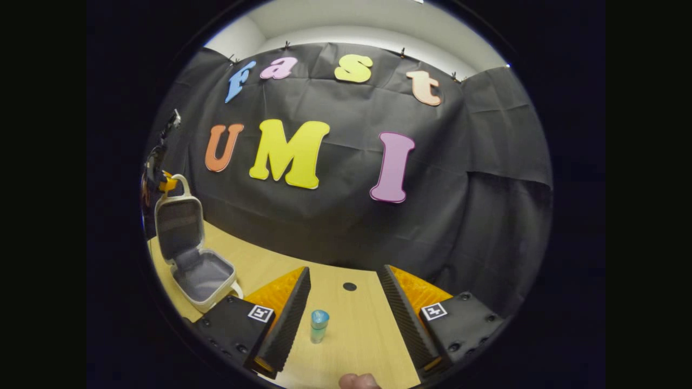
**Question:** How far does the blue-capped bottle @ x=319, y=326 lie from the point of view of this shot (metres)? Return JSON.
**Answer:** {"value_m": 0.269}

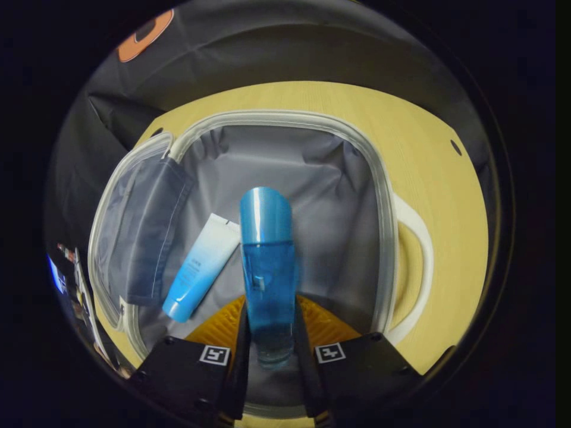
**Question:** How far does the spot at pixel x=191, y=282 lie from the point of view of this shot (metres)? Return JSON.
**Answer:** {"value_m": 0.160}

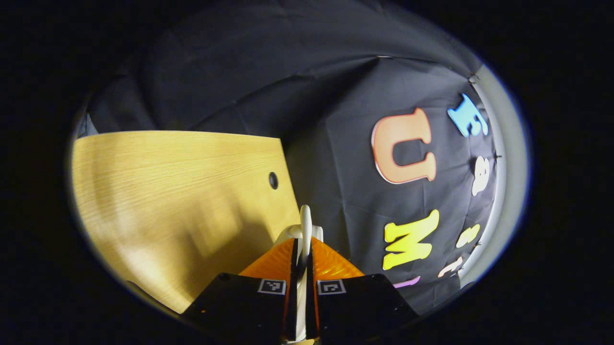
**Question:** How far does the spot at pixel x=367, y=73 lie from the point of view of this shot (metres)? Return JSON.
**Answer:** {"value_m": 0.383}

